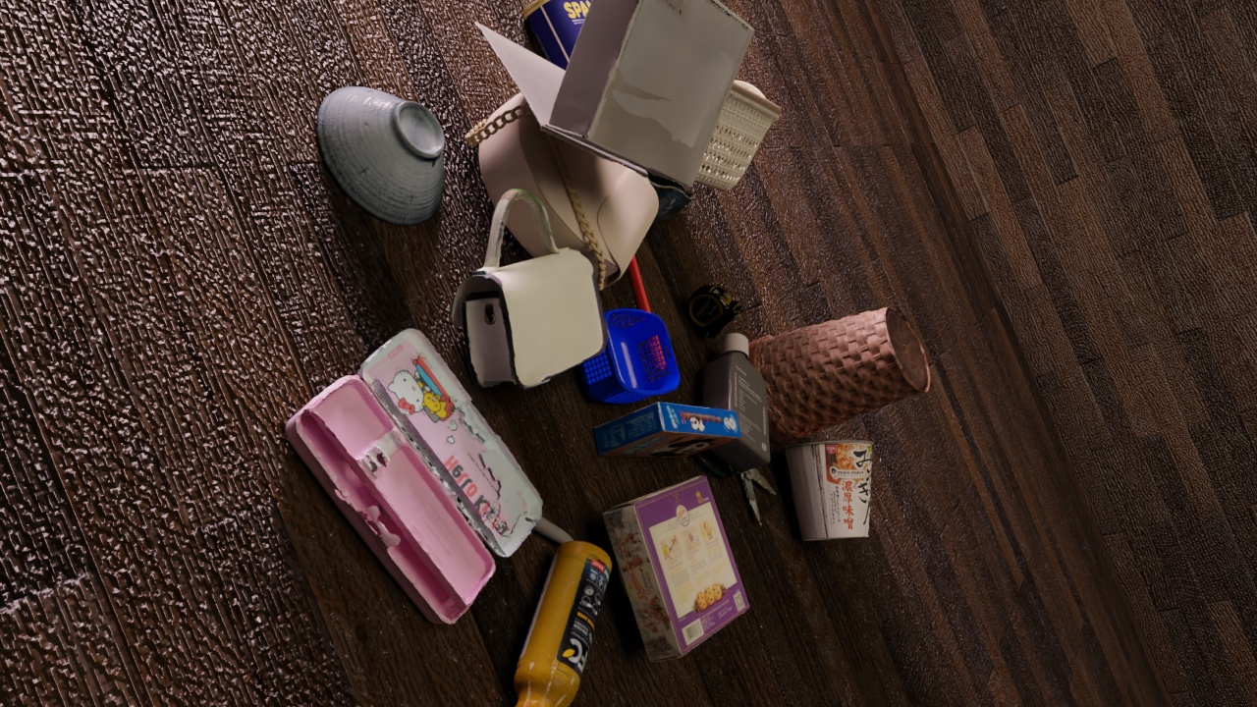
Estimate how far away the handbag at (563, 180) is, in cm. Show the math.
Opposite edges: (467, 135), (638, 249)
True size ≈ 22.0 cm
Size in pixels = √((638 − 467)² + (249 − 135)²) = 206 px
Focal length ≈ 900 px
Depth = focal length × true size / size in pixels = 900 × 22.0 / 206 = 96.1 cm
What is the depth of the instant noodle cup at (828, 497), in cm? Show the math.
Opposite edges: (828, 440), (828, 539)
True size ≈ 13.2 cm
Size in pixels = 539 − 440 = 99 px
Depth = focal length × true size / size in pixels = 900 × 13.2 / 99 = 120.0 cm
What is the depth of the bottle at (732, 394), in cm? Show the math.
Opposite edges: (732, 332), (738, 472)
True size ≈ 17.3 cm
Size in pixels = √((738 − 732)² + (472 − 332)²) = 140 px
Depth = focal length × true size / size in pixels = 900 × 17.3 / 140 = 111.2 cm
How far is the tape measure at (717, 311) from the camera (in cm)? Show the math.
Opposite edges: (693, 327), (729, 291)
True size ≈ 6.5 cm
Size in pixels = √((729 − 693)² + (327 − 291)²) = 51 px
Depth = focal length × true size / size in pixels = 900 × 6.5 / 51 = 114.7 cm
